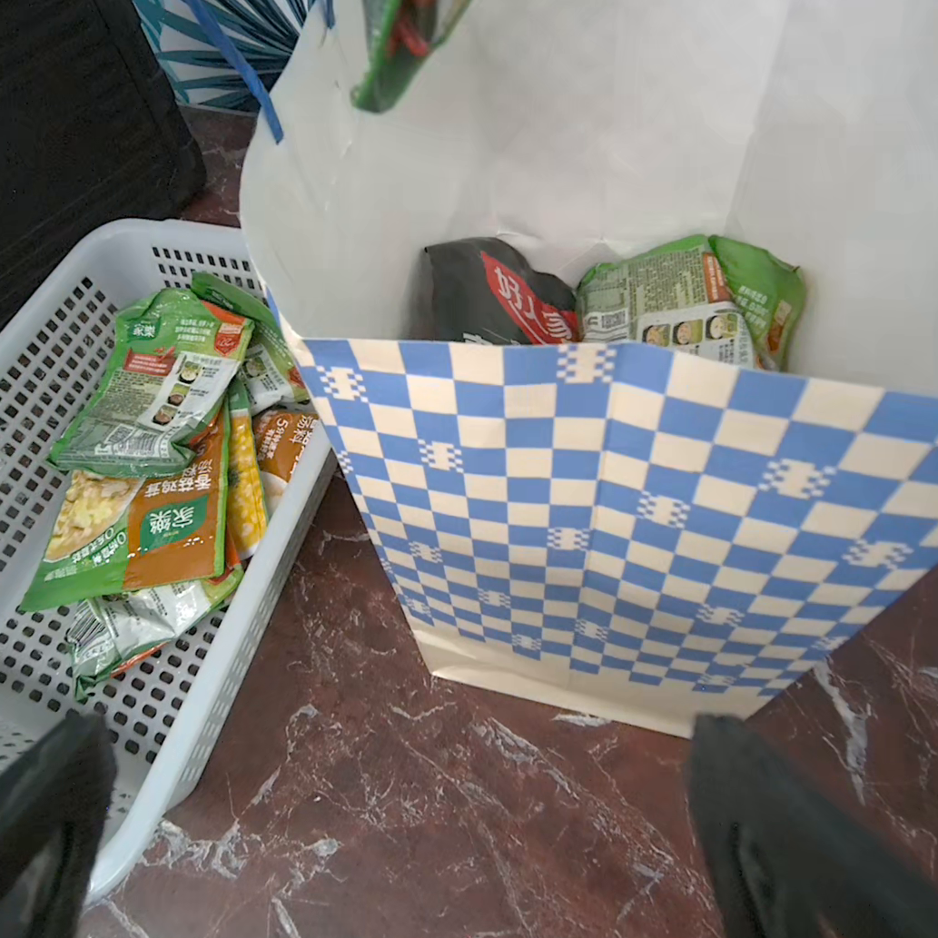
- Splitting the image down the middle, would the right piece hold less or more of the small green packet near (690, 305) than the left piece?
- More
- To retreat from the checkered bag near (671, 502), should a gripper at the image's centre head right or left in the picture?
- Left
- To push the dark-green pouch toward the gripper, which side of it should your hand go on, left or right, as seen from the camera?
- Right
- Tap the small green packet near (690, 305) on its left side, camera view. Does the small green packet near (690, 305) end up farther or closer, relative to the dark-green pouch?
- Farther
